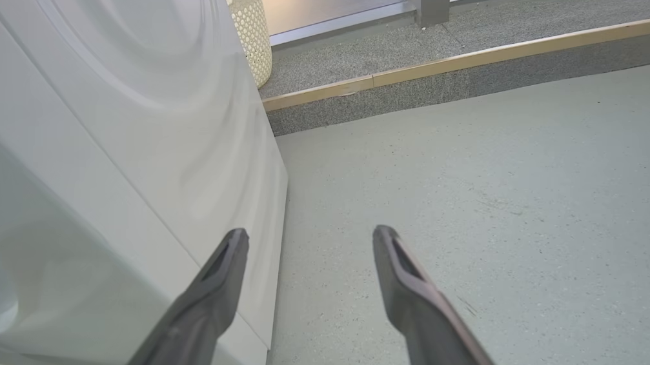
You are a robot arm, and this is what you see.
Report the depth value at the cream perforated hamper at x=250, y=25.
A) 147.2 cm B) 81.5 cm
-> B
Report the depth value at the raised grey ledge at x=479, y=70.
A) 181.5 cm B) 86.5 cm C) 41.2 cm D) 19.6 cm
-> B
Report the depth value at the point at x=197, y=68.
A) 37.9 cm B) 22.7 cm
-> A
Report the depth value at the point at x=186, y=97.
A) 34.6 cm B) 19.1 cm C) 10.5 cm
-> A
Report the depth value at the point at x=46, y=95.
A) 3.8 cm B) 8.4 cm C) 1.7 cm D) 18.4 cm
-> D
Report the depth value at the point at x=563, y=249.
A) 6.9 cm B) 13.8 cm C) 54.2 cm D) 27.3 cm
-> C
